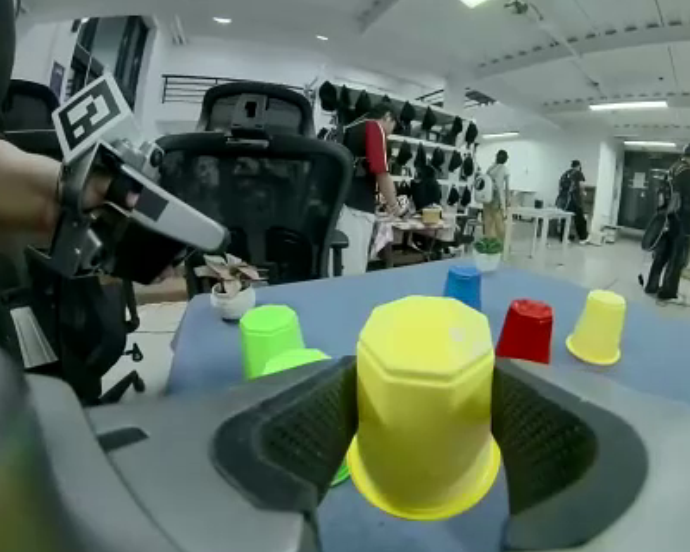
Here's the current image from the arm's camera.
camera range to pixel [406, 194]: 270.5 cm
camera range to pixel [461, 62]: 286.4 cm
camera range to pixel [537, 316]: 20.7 cm
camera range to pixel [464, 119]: 257.9 cm
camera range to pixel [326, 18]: 236.4 cm
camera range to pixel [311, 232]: 78.8 cm
